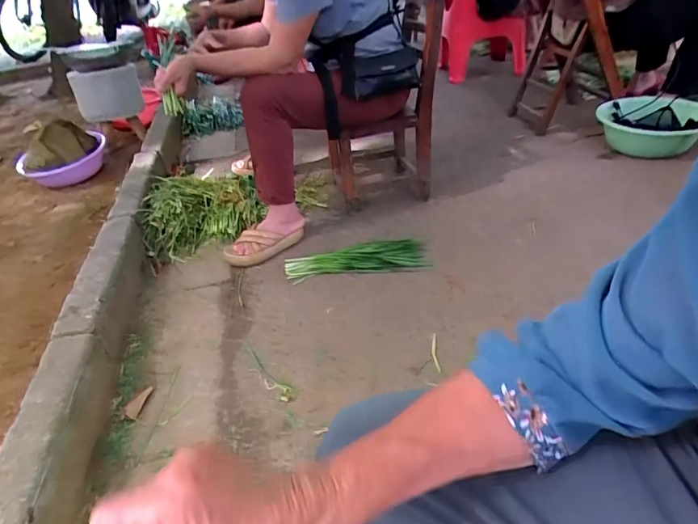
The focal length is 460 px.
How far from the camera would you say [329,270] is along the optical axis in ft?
4.04

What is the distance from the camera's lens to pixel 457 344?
98.5 cm

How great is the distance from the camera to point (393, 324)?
1.05 meters

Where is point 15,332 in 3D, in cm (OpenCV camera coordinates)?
(-83.5, 17.7, 114.3)

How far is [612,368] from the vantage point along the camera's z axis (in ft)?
0.90

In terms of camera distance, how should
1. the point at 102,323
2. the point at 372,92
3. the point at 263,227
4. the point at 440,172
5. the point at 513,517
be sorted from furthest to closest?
the point at 440,172
the point at 263,227
the point at 372,92
the point at 102,323
the point at 513,517

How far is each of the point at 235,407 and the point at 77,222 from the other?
1072mm

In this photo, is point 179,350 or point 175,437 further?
point 179,350

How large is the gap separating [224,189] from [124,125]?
2.556 ft

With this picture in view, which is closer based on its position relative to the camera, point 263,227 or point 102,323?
point 102,323

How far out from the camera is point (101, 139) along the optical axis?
5.939ft

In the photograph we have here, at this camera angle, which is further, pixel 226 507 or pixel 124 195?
pixel 124 195

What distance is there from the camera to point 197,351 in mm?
1061

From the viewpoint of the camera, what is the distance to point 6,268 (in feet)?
4.43

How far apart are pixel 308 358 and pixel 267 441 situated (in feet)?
0.65

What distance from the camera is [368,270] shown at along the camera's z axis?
123.4 centimetres

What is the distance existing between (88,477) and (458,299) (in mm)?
846

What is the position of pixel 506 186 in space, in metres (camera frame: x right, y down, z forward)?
(0.508, -0.244, 1.476)

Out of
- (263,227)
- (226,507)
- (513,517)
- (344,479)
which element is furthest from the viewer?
(263,227)

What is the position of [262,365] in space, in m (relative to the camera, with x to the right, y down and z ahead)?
(-0.191, 0.226, 1.001)

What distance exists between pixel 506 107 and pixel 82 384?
1721 mm

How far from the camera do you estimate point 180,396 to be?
3.129 ft

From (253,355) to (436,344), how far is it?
0.41m
